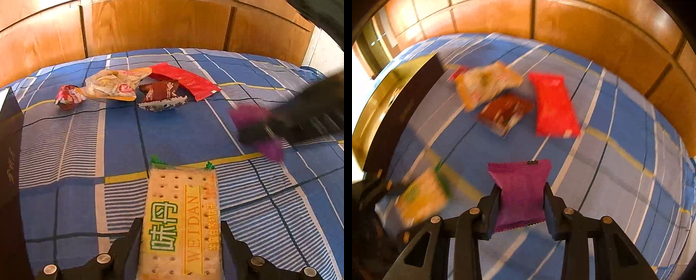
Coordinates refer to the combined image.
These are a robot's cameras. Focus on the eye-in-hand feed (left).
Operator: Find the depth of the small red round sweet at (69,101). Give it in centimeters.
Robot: Its depth is about 20.0cm.
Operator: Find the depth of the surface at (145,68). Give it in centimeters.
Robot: Its depth is about 24.5cm.
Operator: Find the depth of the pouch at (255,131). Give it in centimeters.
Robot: Its depth is about 14.4cm.
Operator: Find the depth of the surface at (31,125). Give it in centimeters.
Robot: Its depth is about 19.2cm.
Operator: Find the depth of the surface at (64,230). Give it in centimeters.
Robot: Its depth is about 10.3cm.
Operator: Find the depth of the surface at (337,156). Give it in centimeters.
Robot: Its depth is about 19.0cm.
